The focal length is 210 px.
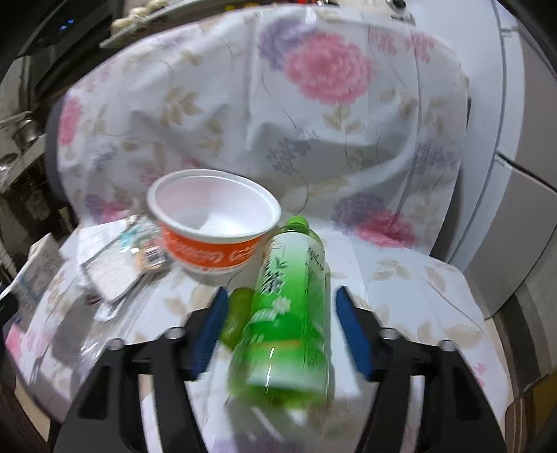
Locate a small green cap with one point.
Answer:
(297, 222)

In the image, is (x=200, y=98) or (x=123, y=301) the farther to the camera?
(x=200, y=98)

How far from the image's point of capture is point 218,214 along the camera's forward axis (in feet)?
0.949

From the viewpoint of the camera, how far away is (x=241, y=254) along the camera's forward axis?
0.700 ft

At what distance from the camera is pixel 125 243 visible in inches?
9.42

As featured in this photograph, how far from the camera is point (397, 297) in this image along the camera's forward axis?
207 millimetres

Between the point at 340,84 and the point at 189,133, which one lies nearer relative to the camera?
the point at 340,84

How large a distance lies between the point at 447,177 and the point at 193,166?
1.194ft

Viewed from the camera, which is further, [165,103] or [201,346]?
[165,103]

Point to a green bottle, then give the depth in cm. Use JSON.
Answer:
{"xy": [291, 307], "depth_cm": 14.2}

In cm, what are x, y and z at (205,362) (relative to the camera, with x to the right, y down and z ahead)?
(-2.9, 4.8, 6.9)

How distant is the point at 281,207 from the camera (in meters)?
0.314

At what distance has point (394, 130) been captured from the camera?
219 millimetres

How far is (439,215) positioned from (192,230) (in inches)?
13.16

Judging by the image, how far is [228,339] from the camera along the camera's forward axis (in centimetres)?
15.9

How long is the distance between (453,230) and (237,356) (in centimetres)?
50.0

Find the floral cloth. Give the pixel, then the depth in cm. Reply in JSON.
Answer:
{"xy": [313, 105], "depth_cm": 22.2}

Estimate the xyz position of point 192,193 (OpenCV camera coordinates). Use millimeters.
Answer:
(-119, -60, 269)

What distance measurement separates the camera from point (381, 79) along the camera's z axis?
19.2cm

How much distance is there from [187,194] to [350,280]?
0.763 feet
